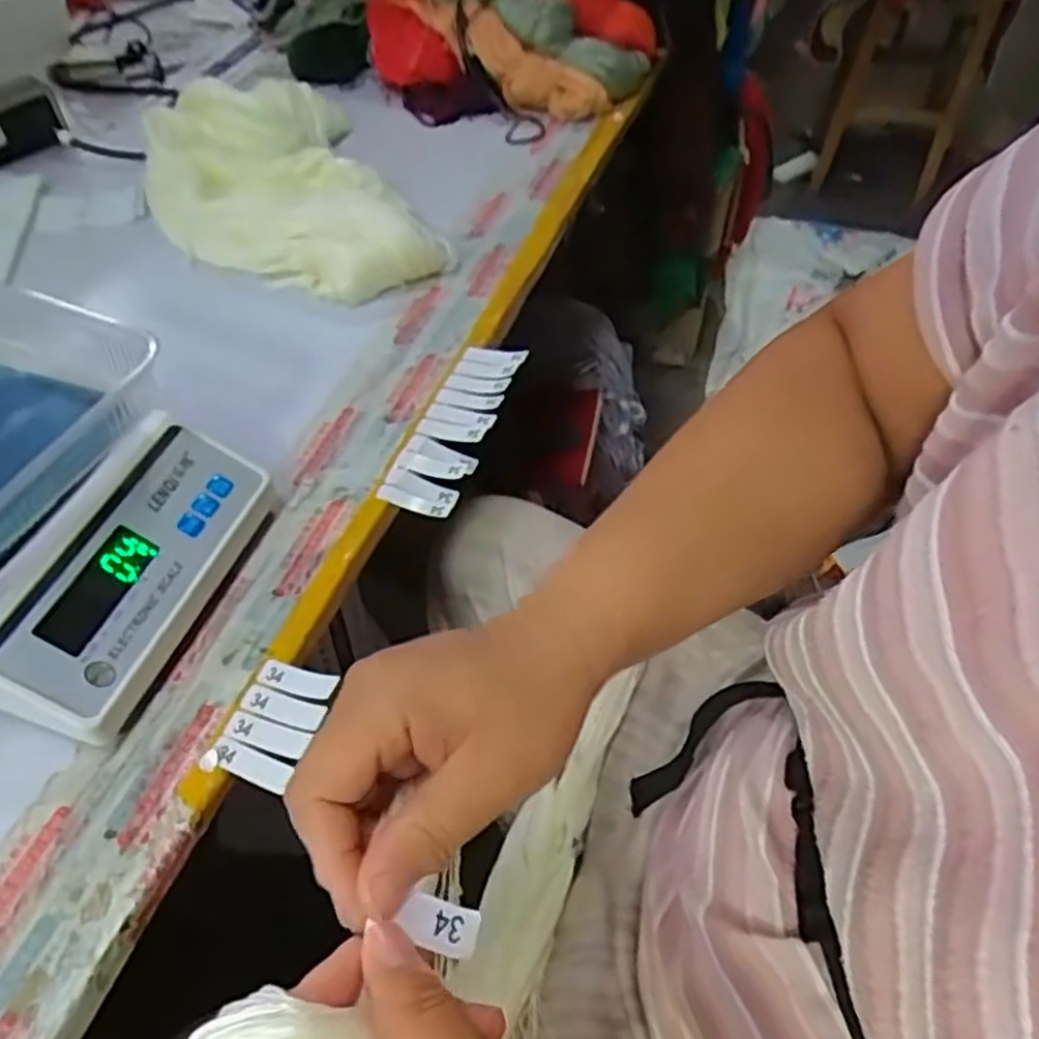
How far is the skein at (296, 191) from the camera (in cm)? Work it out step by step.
Endpoints: (162, 233), (436, 233)
Physical size ≈ 24.4 cm
Apparent size = 436 - 162 = 274 px
Focal length ≈ 770 px
Distance from the camera = focal length * physical size / apparent size = 770 * 24.4 / 274 = 68.6 cm
